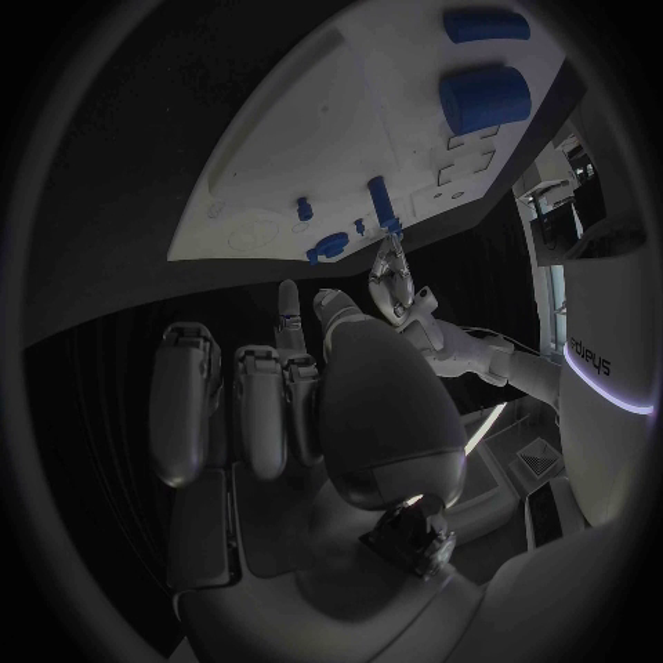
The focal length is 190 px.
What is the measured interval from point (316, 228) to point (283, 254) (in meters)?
0.078

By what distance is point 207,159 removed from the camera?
92mm

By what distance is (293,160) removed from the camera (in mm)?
101

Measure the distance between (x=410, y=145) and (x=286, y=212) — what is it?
128 millimetres

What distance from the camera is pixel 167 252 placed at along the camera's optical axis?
0.481 feet

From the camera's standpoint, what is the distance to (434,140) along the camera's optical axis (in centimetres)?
12.2

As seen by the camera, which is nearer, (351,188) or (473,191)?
(351,188)

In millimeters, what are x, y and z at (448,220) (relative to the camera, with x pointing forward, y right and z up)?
(409, 333, 242)

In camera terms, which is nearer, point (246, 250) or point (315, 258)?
point (246, 250)

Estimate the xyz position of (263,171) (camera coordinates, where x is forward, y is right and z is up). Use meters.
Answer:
(0.100, -0.041, 0.083)

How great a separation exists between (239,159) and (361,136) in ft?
0.259

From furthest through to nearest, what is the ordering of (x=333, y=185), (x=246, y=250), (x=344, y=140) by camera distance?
(x=246, y=250) > (x=333, y=185) > (x=344, y=140)

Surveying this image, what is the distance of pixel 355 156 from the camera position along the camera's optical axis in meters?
0.115

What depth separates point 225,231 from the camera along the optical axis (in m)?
0.164

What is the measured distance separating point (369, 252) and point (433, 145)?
0.390m

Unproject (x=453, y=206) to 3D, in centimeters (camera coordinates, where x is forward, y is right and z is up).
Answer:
(28.8, 25.4, 19.9)

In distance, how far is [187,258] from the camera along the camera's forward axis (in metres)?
0.170

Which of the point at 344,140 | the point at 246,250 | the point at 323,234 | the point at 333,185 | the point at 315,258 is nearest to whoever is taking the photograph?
the point at 344,140

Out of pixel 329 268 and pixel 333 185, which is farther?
pixel 329 268

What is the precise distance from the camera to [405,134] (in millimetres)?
114

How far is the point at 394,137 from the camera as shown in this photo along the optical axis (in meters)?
0.116

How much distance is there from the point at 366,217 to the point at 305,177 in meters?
0.168

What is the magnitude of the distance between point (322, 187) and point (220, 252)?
0.140 meters
